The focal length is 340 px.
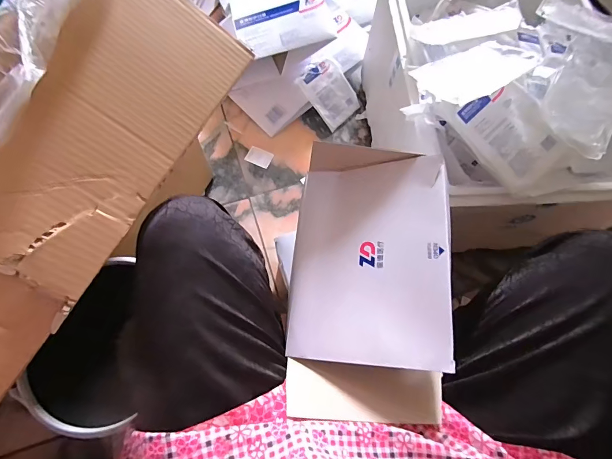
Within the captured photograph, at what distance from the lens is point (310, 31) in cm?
88.6

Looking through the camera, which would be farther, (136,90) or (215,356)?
(136,90)

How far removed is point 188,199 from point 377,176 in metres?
0.245

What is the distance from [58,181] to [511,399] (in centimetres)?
50.2

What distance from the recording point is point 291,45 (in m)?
0.869

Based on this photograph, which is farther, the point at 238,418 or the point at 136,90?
the point at 136,90

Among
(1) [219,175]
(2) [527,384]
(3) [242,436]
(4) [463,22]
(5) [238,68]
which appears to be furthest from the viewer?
(1) [219,175]

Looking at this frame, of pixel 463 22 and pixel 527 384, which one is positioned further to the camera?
pixel 463 22

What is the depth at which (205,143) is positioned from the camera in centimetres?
92.2

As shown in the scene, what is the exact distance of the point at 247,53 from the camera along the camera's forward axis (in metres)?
0.440

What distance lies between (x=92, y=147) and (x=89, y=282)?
0.137 m

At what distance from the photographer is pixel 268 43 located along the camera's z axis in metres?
0.868

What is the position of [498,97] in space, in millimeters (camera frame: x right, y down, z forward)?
(295, -203, 516)

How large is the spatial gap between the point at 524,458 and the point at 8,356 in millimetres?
477

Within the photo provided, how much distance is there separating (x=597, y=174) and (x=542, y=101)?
0.838 ft

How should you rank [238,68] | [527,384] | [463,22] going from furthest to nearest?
[463,22] → [238,68] → [527,384]

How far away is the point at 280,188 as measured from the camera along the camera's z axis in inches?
34.53

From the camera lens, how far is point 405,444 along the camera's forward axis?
1.074 feet

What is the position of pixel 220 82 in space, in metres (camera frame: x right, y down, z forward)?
(-0.107, -0.183, 0.419)

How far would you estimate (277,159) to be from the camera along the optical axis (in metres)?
0.915

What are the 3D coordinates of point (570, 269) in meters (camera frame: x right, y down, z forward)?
(0.291, 0.044, 0.369)

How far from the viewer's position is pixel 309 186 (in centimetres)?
48.6

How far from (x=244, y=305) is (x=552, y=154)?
1.661 ft
